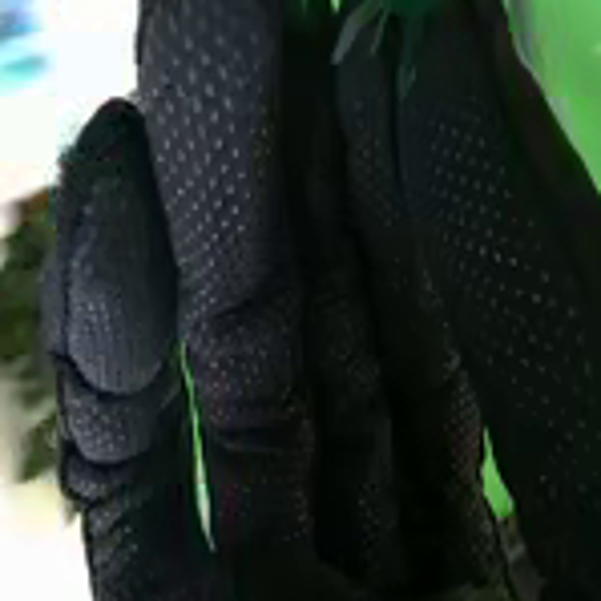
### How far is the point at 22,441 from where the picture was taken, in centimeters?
Roughly 300.5 cm

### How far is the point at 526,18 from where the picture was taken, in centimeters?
Roughly 118.3 cm

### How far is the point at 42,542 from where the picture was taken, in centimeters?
Roughly 303.6 cm

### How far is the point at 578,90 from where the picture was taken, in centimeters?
Roughly 118.8 cm

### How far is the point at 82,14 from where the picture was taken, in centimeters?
Roughly 26.6 cm

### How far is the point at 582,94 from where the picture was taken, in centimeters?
Roughly 118.9 cm

